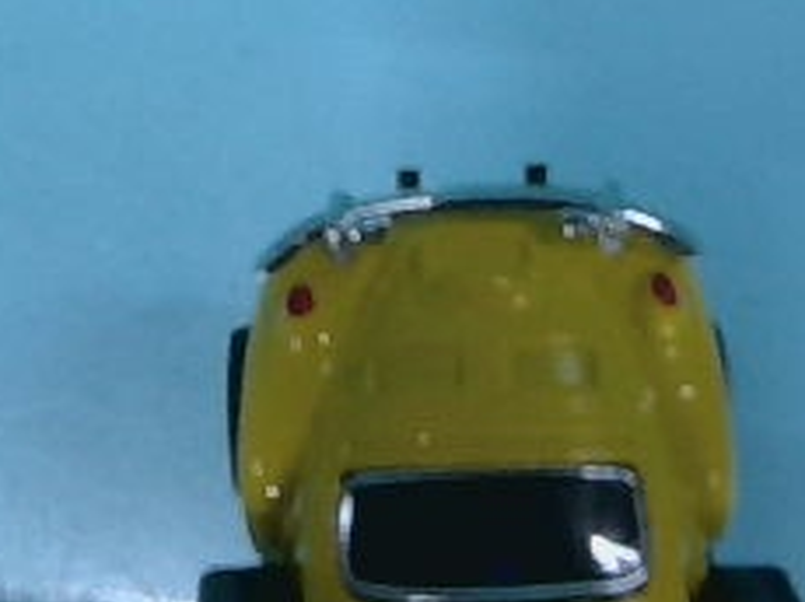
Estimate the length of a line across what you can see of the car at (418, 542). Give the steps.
Physical span ~ 4.2 cm
Edges: (253, 542), (715, 542)
Apparent span = 715 - 253 = 462 px
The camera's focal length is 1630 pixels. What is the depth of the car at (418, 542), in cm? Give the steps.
Distance = focal length * physical span / apparent span = 1630 * 4.2 / 462 = 14.8 cm
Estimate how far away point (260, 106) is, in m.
0.204
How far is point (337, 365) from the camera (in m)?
0.148
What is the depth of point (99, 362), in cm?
21.6
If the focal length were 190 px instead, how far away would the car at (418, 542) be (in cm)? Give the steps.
Distance = focal length * physical span / apparent span = 190 * 4.2 / 462 = 1.7 cm
